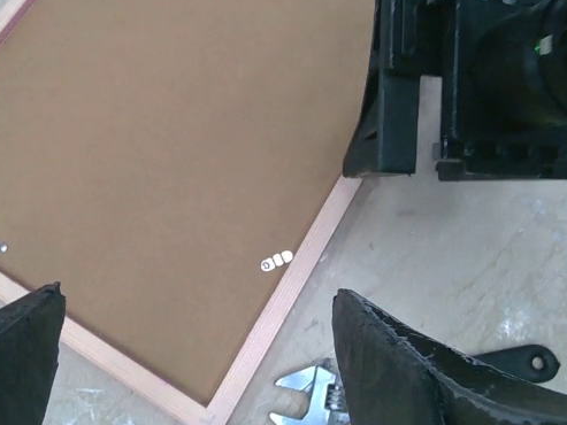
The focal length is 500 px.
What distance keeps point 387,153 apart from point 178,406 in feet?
0.698

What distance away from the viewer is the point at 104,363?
1.087 ft

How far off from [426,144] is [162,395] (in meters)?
0.266

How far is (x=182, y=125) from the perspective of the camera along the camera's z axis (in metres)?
0.376

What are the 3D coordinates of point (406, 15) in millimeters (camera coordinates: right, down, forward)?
(61, -99, 257)

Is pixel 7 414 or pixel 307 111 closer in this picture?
pixel 7 414

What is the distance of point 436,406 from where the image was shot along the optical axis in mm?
80

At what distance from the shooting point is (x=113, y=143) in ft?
1.215

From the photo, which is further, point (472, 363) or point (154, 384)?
point (154, 384)

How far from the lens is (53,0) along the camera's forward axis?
0.417m

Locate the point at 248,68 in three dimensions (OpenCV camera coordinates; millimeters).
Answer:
(-29, -114, 392)

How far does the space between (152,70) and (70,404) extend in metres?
0.260

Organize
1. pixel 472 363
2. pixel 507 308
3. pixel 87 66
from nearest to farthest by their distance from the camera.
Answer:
pixel 472 363 < pixel 507 308 < pixel 87 66

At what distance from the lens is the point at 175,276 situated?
0.351 metres

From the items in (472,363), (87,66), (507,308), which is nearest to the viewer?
(472,363)

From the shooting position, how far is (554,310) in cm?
35.9

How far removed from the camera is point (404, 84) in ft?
0.869

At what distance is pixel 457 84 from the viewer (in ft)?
0.820

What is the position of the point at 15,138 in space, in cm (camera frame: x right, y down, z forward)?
(-21.6, -6.0, 37.5)

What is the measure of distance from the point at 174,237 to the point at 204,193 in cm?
3.9

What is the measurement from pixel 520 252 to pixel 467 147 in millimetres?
151

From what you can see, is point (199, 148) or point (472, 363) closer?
point (472, 363)

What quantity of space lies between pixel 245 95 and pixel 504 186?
0.671 ft
